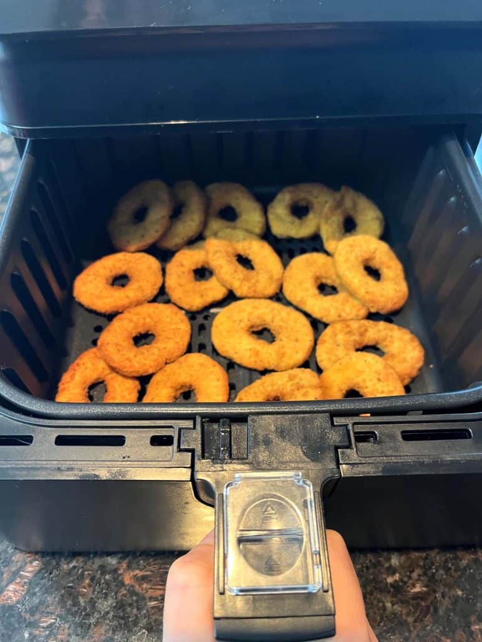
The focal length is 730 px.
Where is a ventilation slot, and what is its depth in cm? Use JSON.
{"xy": [54, 220], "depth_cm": 46.0}
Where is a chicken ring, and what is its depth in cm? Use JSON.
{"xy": [376, 336], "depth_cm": 46.6}
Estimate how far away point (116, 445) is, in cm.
32.4
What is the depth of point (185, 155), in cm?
49.4
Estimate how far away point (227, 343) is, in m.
0.457
